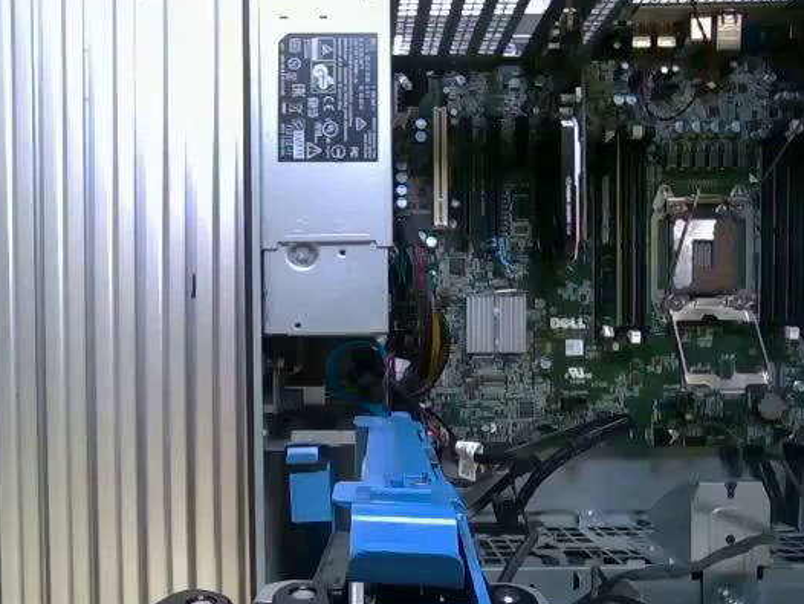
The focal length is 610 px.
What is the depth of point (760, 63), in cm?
43.8
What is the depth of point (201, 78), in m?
0.465
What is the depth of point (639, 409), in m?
0.448
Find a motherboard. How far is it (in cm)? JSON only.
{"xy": [645, 282], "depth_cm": 43.6}
